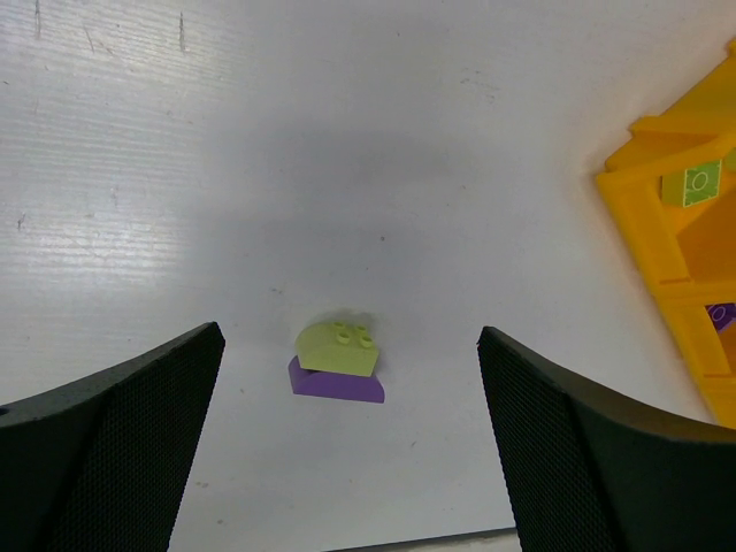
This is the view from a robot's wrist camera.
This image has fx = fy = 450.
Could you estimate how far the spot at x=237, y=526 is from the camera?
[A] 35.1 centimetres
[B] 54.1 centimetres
A
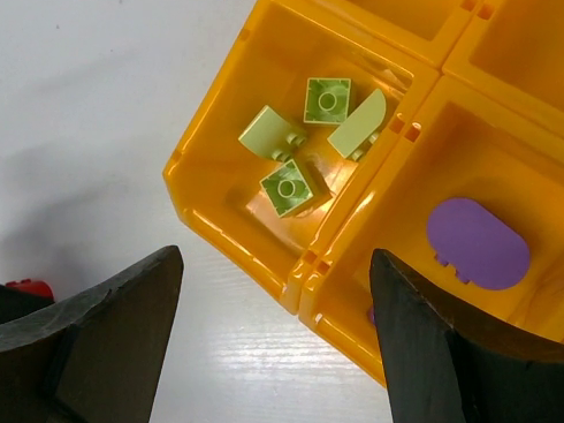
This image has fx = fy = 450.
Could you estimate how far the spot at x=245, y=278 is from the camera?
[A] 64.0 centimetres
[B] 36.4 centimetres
B
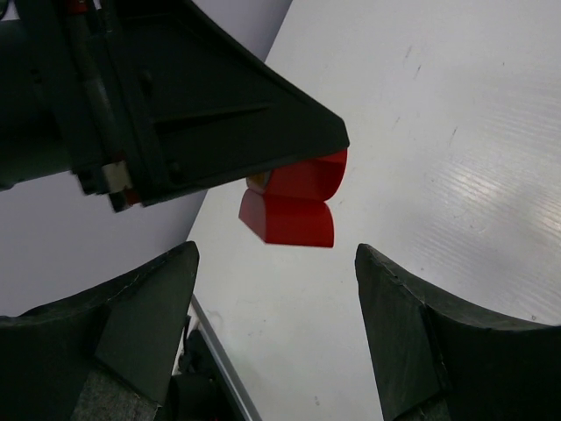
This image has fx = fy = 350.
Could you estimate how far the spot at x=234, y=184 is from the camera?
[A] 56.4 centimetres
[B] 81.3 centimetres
A
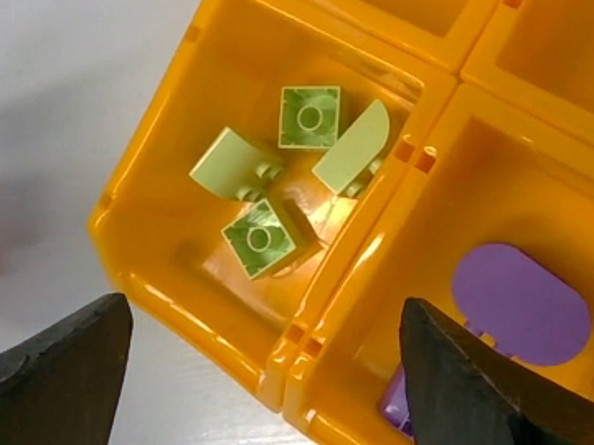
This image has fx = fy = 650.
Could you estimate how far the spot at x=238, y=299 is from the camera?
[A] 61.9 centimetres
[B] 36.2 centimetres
B
